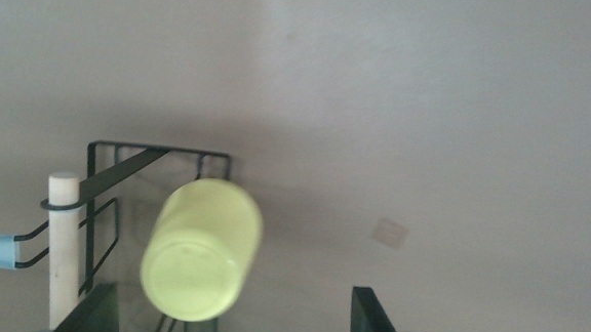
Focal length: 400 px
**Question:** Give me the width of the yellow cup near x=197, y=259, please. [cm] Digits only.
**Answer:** 5.8

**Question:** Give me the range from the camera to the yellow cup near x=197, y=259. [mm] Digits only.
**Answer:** 208

